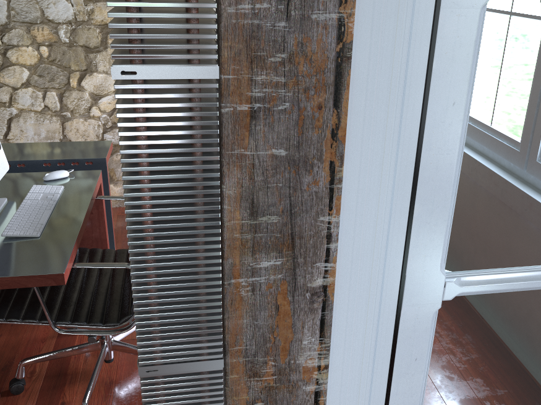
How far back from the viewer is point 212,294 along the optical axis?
0.71m

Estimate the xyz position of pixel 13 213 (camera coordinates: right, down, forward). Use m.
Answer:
(-0.92, 0.04, 1.99)

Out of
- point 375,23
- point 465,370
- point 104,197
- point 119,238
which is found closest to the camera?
point 375,23

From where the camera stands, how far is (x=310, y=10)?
595 mm

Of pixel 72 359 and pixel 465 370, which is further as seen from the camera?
pixel 72 359

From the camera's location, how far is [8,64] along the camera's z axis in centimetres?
333

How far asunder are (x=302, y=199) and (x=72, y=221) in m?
1.46

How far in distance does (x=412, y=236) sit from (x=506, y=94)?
0.22 metres

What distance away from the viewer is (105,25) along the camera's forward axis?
3327 millimetres

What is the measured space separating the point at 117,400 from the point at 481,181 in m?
1.86

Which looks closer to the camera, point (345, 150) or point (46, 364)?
point (345, 150)

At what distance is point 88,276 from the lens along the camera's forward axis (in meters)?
2.16

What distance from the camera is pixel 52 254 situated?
173 centimetres

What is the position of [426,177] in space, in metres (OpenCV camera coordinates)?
(0.20, -0.03, 0.71)

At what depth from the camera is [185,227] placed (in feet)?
2.22

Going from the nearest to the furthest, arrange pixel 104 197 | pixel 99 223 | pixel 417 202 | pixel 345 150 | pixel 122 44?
pixel 122 44 < pixel 345 150 < pixel 417 202 < pixel 104 197 < pixel 99 223

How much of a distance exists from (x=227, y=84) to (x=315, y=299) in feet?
1.04

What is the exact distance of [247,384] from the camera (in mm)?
793

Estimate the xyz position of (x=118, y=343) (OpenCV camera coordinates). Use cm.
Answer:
(-61, 57, 223)

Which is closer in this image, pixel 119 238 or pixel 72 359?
pixel 72 359

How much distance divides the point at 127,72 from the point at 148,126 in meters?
0.07

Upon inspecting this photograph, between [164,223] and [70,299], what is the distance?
1501 millimetres

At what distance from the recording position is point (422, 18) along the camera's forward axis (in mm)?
626
